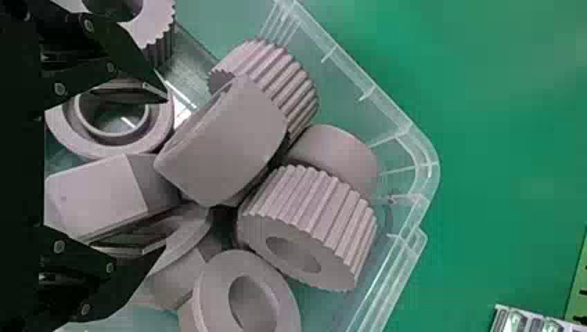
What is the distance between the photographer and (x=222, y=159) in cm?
19.7

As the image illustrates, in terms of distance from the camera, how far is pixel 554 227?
54.1cm

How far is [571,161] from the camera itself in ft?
1.948

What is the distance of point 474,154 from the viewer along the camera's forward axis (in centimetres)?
49.2

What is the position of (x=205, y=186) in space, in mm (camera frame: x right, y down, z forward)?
(-61, 12, 206)

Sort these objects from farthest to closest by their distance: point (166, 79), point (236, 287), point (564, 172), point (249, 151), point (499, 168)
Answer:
1. point (564, 172)
2. point (499, 168)
3. point (166, 79)
4. point (236, 287)
5. point (249, 151)

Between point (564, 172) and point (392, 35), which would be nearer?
point (392, 35)

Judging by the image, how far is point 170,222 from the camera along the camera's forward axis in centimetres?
25.5

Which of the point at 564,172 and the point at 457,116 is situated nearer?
the point at 457,116

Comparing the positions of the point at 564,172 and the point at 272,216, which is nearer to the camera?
the point at 272,216

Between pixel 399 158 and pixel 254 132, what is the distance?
159 mm

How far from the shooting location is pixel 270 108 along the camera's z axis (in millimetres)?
209

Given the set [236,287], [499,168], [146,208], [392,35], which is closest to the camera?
[146,208]

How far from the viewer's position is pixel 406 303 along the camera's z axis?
399mm

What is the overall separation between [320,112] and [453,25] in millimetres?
387

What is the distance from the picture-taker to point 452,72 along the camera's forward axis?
0.504m

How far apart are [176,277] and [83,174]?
0.099 metres

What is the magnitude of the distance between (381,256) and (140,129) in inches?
9.12

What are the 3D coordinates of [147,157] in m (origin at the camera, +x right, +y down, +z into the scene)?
(-0.121, -0.010, 0.245)

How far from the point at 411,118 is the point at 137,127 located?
373mm

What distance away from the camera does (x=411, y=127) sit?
10.48 inches

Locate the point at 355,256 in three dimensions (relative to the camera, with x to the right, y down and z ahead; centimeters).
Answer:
(4.2, 6.2, 20.9)

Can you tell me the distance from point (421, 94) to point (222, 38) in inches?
12.52
